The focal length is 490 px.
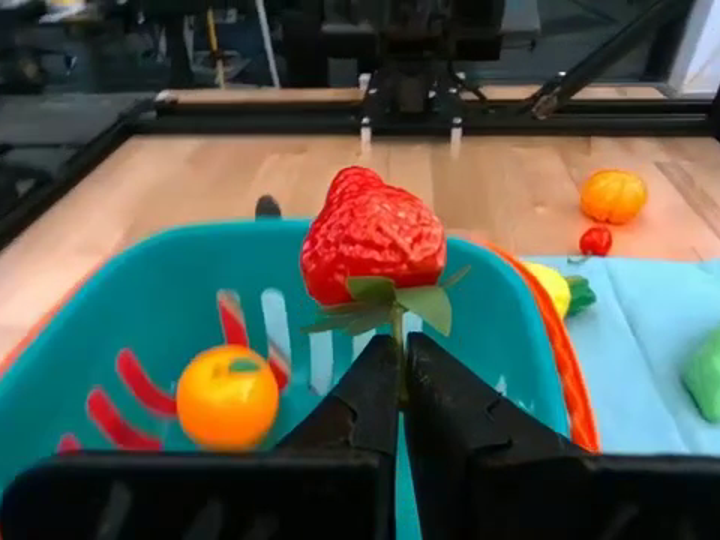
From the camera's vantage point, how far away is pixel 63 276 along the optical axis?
1.300 feet

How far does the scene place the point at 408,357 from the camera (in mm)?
93

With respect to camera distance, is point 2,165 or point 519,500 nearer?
point 519,500

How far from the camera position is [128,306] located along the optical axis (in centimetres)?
25.6

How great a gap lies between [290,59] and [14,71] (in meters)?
3.62

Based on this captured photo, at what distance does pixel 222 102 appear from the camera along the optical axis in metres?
0.68

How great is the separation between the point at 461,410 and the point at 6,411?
19.6cm

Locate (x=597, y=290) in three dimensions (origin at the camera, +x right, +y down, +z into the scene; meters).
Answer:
(0.173, 0.015, 0.353)

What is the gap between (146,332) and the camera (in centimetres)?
26.7

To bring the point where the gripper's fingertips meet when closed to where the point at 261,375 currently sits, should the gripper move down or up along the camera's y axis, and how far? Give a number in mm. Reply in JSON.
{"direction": "down", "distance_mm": 34}

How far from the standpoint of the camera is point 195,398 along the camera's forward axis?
23.8 centimetres

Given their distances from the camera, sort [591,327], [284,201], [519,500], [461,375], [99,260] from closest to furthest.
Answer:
[519,500] → [461,375] → [591,327] → [99,260] → [284,201]

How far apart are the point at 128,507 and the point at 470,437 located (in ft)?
0.14

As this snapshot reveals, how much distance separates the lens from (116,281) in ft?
0.82

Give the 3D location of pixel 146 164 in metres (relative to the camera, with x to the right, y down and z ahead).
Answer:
(-0.250, -0.123, 0.564)

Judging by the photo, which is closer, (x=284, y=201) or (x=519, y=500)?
(x=519, y=500)

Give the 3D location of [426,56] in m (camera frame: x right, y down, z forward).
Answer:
(0.078, -0.249, 0.569)

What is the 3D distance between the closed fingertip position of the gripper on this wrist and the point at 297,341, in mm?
189

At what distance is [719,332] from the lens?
28.8 centimetres

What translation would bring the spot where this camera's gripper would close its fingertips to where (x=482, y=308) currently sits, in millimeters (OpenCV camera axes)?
(52, -1, 132)

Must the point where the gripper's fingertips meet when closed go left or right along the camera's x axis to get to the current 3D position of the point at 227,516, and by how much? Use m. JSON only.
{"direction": "left", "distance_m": 0.019}

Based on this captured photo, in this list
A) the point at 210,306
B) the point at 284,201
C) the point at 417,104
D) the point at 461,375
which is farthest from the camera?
the point at 417,104

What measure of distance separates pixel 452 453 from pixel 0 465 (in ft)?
0.62

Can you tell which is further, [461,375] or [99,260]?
[99,260]

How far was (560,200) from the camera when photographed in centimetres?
46.4

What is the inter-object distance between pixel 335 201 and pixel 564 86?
1.715 feet

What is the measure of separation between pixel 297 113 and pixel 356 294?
572mm
